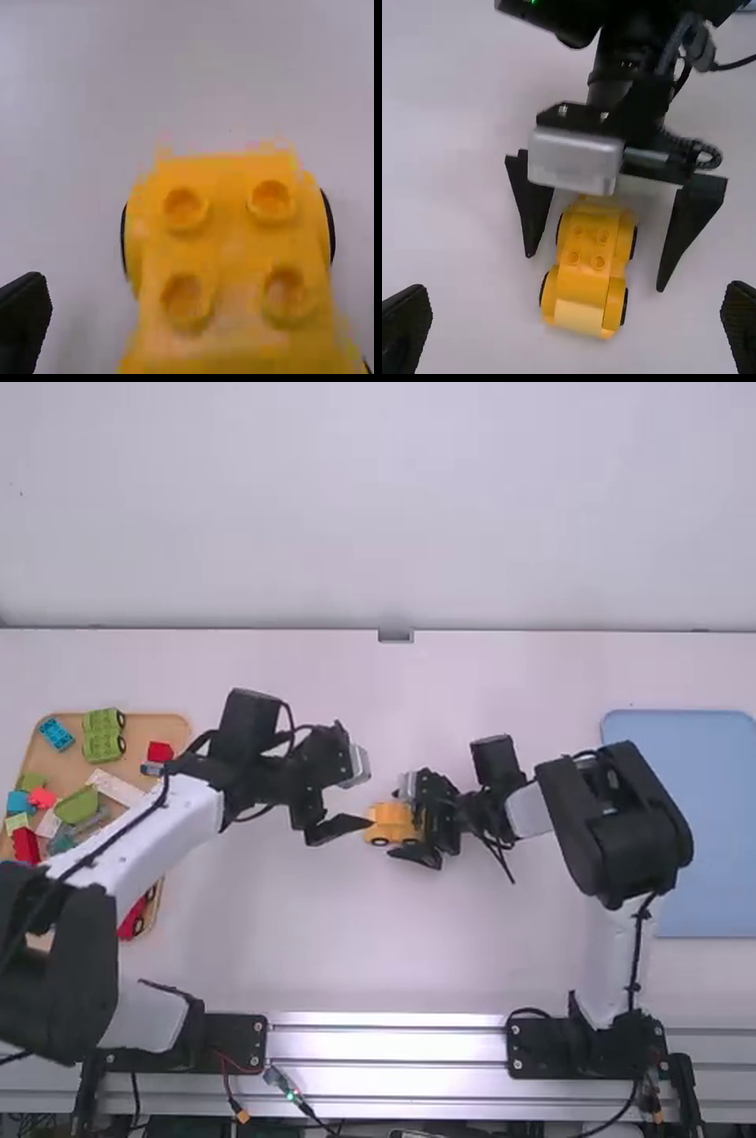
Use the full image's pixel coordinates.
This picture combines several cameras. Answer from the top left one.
Query: Tell me how far the end effector's fingertips are from the studded car at x=229, y=256.
Result: ~30 millimetres
